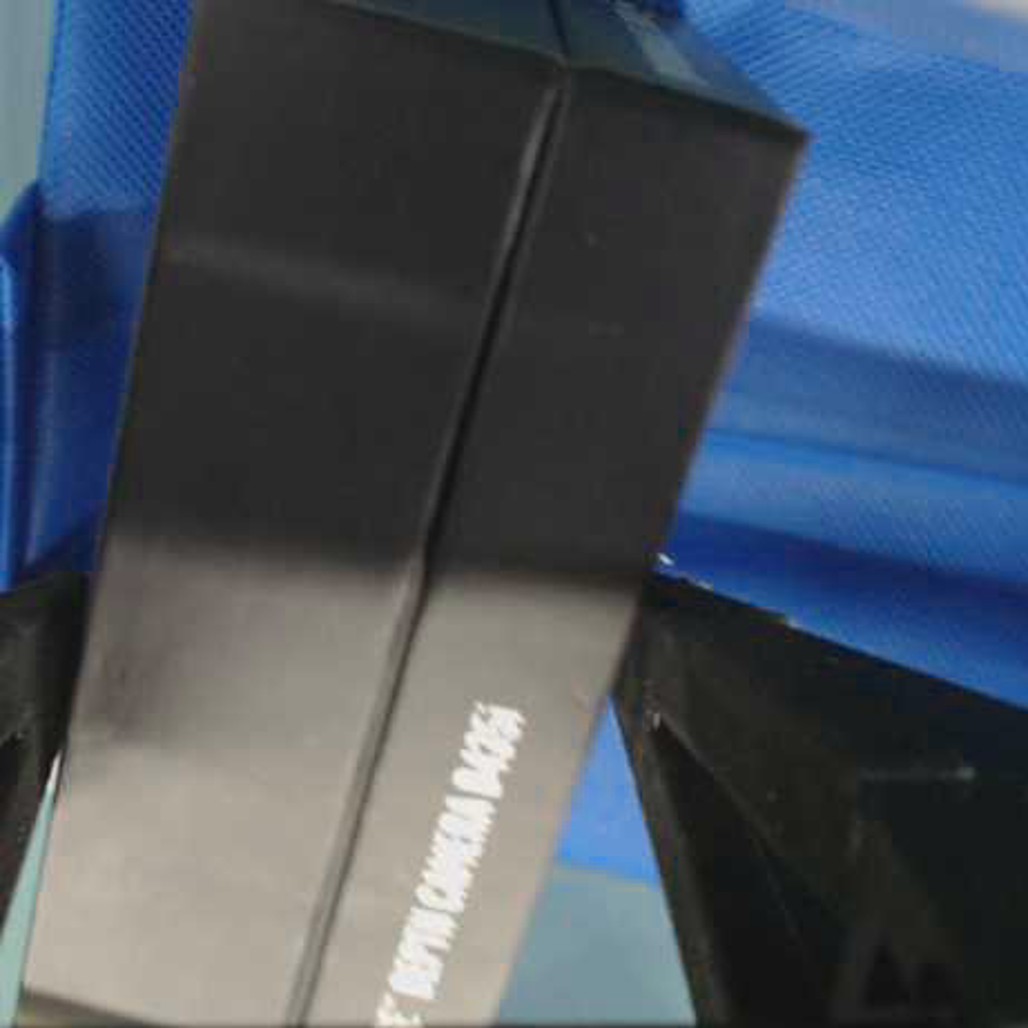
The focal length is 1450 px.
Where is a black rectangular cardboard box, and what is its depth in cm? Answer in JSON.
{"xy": [462, 233], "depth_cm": 12.0}
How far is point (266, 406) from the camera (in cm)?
12.9
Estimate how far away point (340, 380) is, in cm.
12.7
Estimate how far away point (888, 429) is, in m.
0.22
